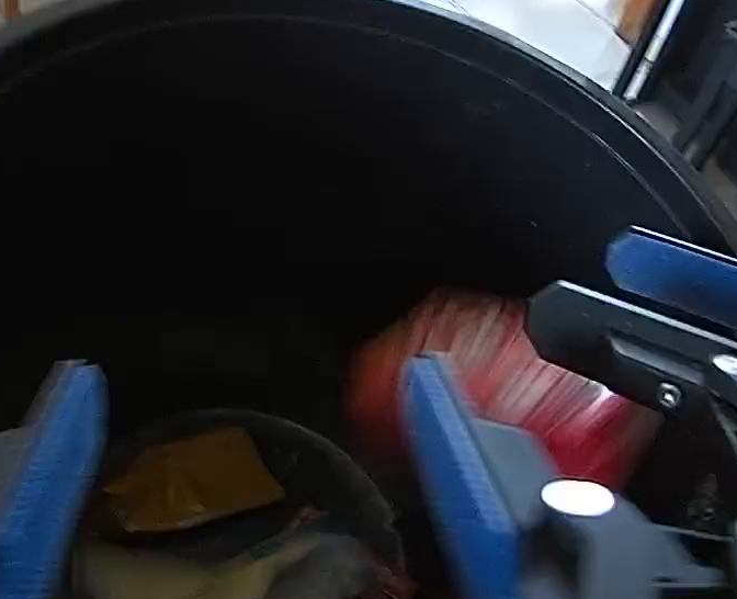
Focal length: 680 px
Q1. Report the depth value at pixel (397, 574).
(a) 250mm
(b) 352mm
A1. b

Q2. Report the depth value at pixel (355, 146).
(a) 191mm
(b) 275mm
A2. b

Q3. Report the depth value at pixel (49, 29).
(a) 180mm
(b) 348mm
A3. a

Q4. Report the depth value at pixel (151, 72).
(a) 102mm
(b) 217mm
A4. b

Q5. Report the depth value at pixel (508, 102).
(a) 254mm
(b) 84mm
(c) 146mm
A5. a

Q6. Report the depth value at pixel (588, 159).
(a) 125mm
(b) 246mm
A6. b

